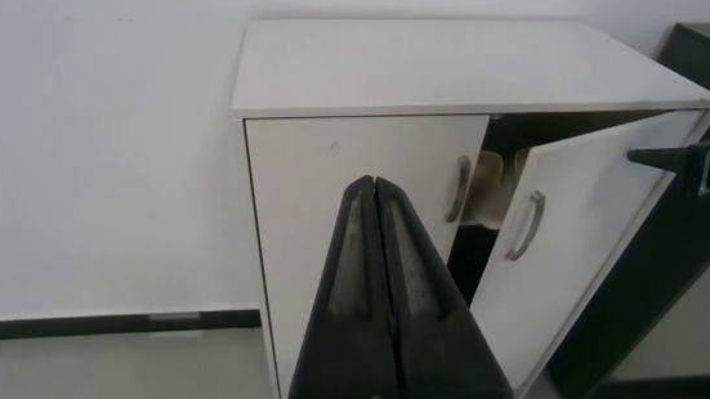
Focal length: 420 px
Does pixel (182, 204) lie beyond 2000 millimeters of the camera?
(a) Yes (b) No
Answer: (b)
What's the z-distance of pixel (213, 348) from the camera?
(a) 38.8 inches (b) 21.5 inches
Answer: (a)
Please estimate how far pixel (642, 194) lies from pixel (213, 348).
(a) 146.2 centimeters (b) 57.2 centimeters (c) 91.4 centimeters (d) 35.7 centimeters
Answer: (c)
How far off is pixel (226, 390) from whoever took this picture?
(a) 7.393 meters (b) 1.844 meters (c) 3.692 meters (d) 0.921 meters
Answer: (d)
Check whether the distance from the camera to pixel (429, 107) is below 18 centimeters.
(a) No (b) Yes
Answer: (a)
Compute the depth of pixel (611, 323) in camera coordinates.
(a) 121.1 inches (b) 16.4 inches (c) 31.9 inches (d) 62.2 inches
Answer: (c)
